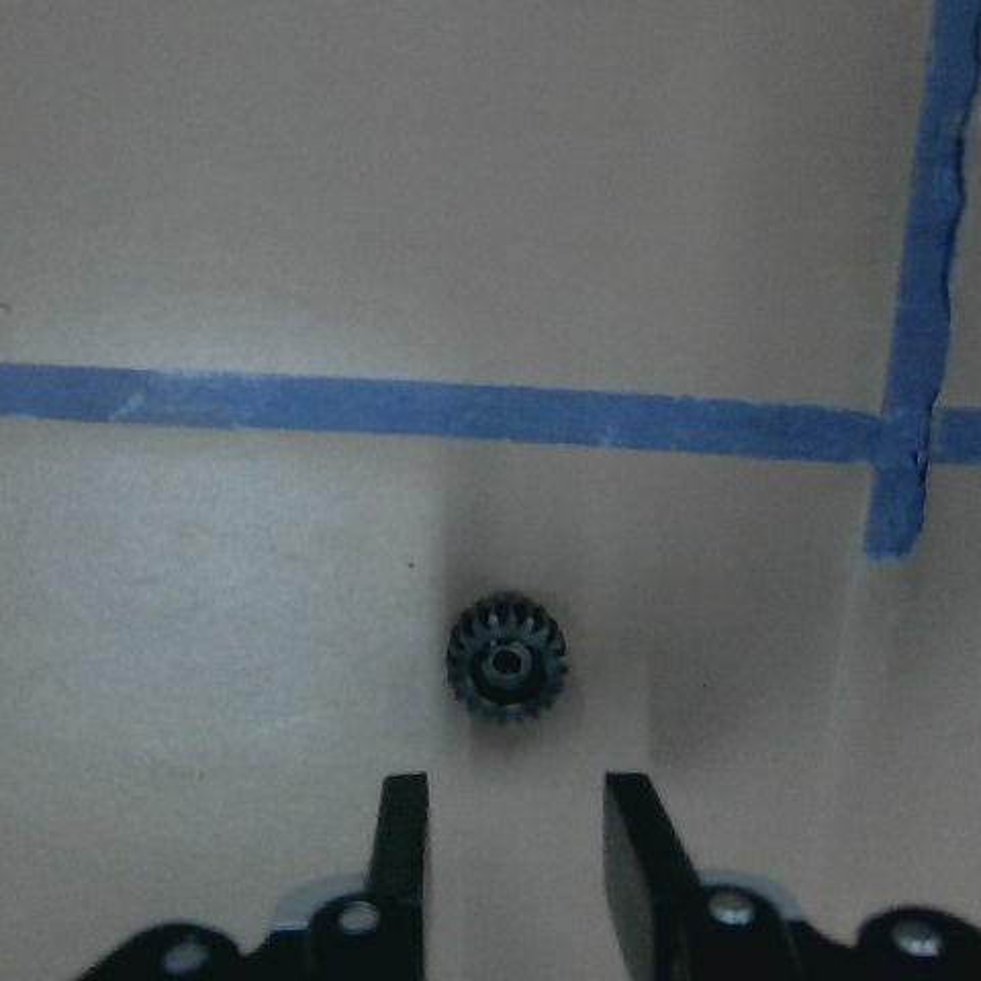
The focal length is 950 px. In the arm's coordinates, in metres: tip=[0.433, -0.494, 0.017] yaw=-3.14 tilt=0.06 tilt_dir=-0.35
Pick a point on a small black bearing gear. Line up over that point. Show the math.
Small black bearing gear: at (503, 655)
Going straight down, the gripper lands at: (514, 776)
Offset right in the picture ≈ -0.002 m
Offset up in the picture ≈ 0.026 m
Picture right, in the arm's axes = (cos(yaw), sin(yaw)) = (cos(-3.14), sin(-3.14)) = (-1.000, -0.002)
Picture up, in the arm's axes = (-sin(yaw), cos(yaw)) = (0.002, -1.000)
Move = offset right × picture right + offset up × picture up = -0.002 × (-1.000, -0.002) + 0.026 × (0.002, -1.000) = (0.002, -0.026) m
Target = tip + move = (0.433, -0.494) + (0.002, -0.026) = (0.435, -0.520) m
Length of the move = √(0.002² + (-0.026)²) = 0.026 m
Lined up before the move (within 0.02 m)? 0.026 ≥ 0.02, so no
